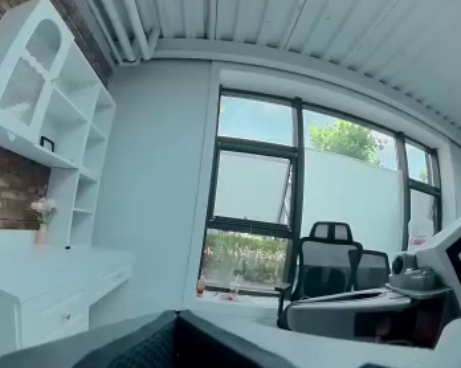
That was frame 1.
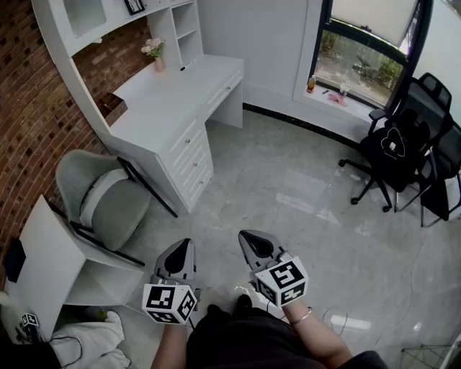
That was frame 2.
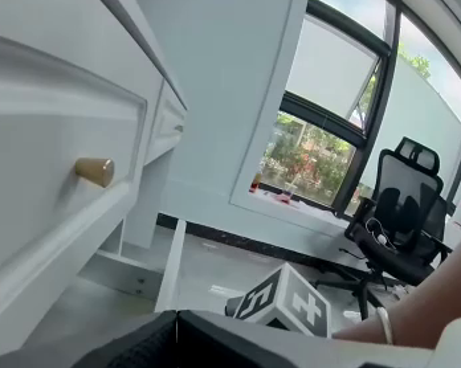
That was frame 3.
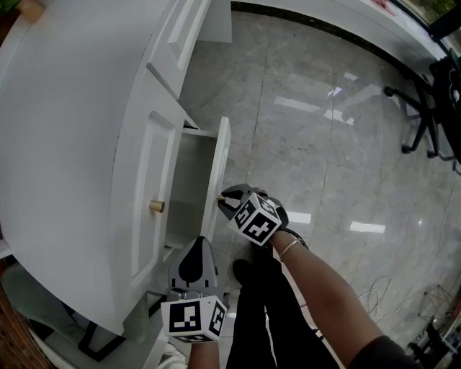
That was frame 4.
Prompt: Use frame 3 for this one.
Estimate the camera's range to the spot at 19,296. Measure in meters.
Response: 0.06 metres

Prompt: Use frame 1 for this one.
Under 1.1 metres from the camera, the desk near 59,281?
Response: yes

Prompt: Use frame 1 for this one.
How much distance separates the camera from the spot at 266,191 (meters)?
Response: 2.22 metres

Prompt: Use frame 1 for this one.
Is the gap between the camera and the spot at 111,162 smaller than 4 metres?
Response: yes

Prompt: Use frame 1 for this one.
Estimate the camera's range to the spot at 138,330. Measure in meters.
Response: 0.07 metres

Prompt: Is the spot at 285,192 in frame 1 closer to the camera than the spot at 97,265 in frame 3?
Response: no

